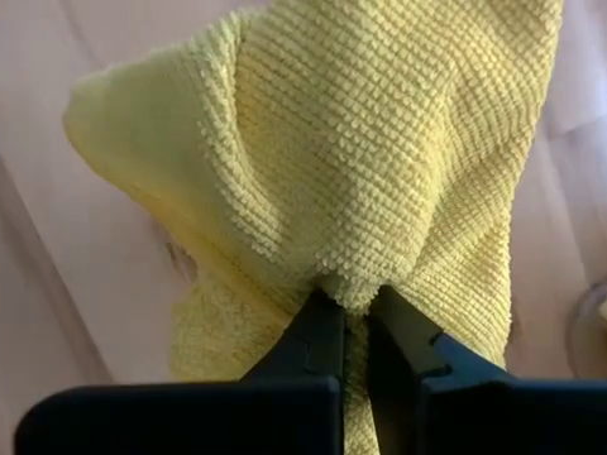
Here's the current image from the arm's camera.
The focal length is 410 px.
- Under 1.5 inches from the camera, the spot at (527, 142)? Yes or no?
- No.
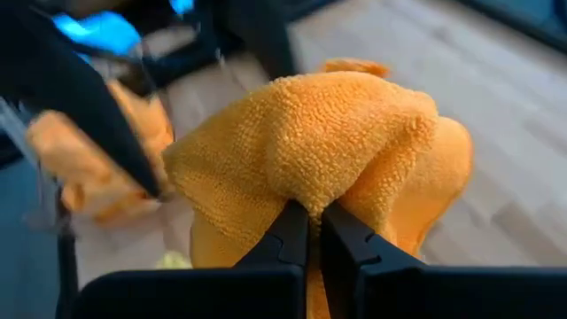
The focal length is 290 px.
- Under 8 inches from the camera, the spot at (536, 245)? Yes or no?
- No.
